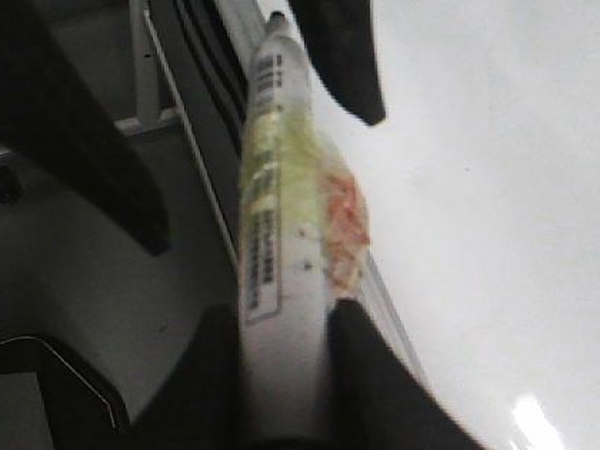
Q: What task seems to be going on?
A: The gripper seems to be holding or handling a white, pen-like object with a barcode label.
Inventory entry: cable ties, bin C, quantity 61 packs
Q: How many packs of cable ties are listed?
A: The entry lists 61 packs of cable ties.
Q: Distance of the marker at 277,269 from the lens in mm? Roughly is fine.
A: 109
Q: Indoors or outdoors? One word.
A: Indoors
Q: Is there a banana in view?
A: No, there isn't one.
